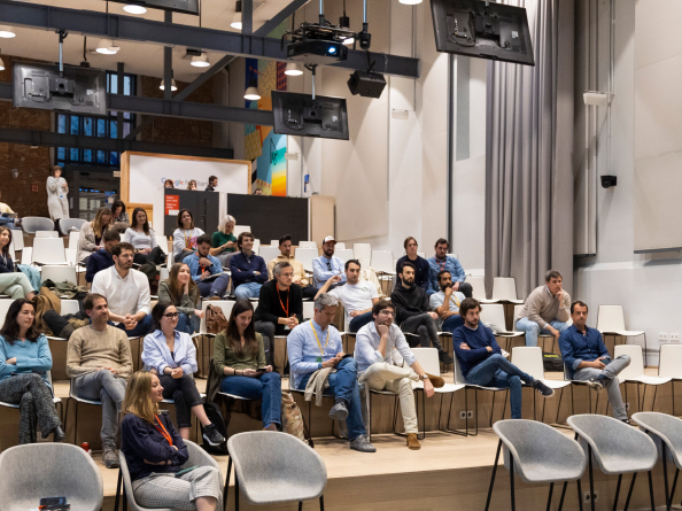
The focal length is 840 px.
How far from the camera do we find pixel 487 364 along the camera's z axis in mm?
6496

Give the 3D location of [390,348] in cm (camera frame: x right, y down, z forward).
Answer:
(38, 71, 642)

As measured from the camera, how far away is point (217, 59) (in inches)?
751

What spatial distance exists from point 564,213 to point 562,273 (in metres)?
0.70

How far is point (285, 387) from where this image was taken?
6831 millimetres

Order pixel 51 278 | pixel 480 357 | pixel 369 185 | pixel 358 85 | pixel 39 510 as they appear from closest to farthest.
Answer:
pixel 39 510 → pixel 480 357 → pixel 51 278 → pixel 358 85 → pixel 369 185

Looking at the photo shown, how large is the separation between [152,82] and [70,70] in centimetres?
1194

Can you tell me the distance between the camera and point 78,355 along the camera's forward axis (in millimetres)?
5707

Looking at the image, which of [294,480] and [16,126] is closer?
[294,480]

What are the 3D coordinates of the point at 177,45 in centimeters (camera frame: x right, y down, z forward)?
(-202, -260, 1067)

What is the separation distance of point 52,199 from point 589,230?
9.43 metres

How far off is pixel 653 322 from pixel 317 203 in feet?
27.2

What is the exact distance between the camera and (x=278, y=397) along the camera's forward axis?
571 cm

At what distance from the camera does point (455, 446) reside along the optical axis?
609 centimetres

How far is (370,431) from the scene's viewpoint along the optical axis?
641 cm

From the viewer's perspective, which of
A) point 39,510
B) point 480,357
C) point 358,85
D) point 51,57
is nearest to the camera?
point 39,510

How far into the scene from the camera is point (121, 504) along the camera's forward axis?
4492 millimetres

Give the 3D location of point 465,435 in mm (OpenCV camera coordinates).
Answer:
(986, 1426, 6575)

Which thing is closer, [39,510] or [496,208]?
[39,510]

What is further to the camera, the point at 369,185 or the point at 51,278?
the point at 369,185

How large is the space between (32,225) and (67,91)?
2.82 m

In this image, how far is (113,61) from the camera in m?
21.4

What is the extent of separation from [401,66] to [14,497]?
32.2ft
